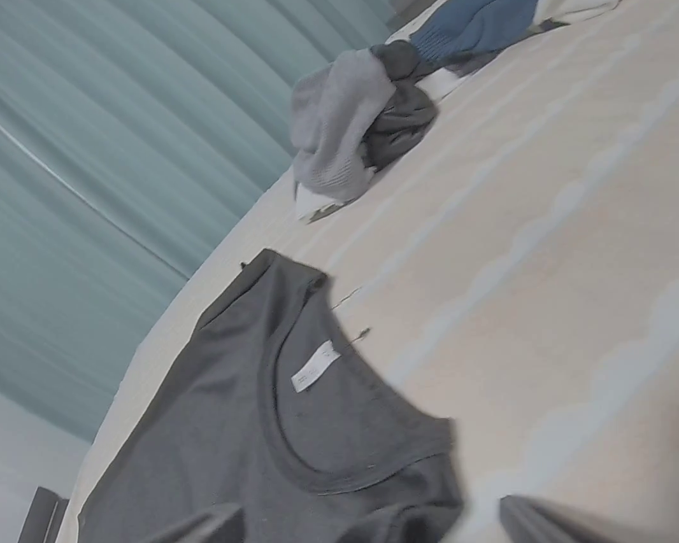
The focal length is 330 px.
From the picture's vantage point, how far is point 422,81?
430 mm

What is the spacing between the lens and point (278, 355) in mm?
224

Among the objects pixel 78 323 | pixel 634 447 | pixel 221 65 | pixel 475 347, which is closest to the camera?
pixel 634 447

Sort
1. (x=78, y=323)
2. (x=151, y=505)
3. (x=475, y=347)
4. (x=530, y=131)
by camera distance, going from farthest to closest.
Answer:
(x=78, y=323) > (x=151, y=505) > (x=530, y=131) > (x=475, y=347)

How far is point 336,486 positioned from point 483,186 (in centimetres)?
19.1

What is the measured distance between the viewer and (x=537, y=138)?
0.635ft

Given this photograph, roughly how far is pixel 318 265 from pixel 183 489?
0.736 feet

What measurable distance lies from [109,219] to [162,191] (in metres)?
0.309

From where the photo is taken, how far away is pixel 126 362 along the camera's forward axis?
5.710 ft

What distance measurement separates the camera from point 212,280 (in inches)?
29.68

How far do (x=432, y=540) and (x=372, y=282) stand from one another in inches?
6.21

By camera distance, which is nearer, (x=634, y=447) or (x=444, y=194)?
(x=634, y=447)

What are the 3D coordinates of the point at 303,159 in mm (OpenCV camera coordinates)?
(-42, -132, 387)

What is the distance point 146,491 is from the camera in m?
0.262

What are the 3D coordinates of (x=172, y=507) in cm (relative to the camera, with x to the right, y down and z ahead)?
(-14.2, 18.4, 20.9)

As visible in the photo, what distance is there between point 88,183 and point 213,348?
156.7cm

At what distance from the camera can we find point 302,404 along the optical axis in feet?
0.569

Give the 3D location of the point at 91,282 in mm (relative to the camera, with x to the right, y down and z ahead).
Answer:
(-1315, 7, 1535)

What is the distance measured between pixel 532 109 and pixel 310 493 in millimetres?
297

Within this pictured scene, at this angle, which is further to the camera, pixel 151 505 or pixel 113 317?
pixel 113 317

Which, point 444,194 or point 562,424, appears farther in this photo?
point 444,194

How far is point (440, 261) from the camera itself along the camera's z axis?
0.180m

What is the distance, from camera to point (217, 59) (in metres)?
1.302
